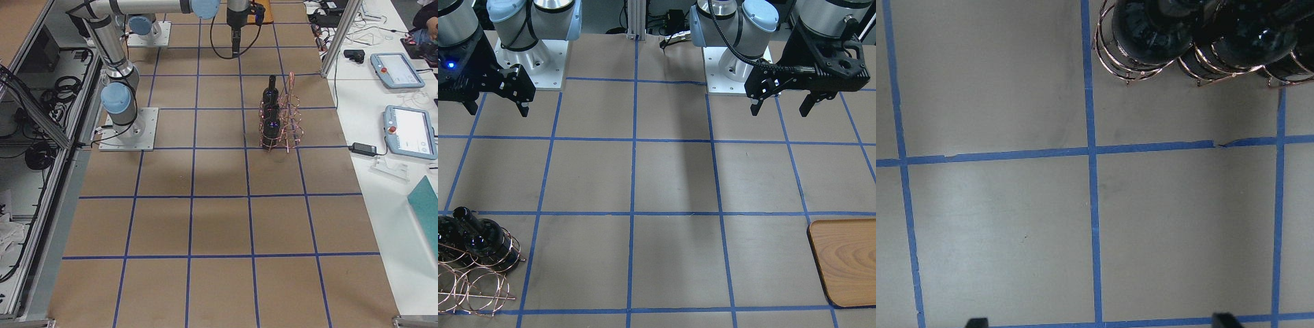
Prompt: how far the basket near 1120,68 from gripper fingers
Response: roughly 14.0 in

